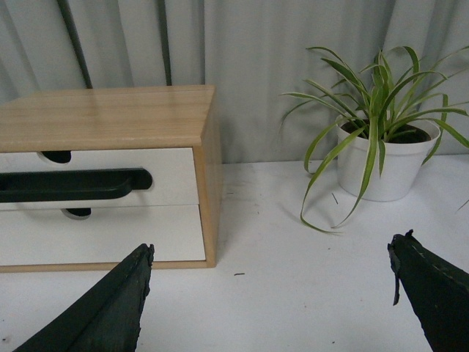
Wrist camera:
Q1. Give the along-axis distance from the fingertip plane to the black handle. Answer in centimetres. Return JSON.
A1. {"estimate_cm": 21}

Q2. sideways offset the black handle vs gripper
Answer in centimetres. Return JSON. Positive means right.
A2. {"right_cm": -19}

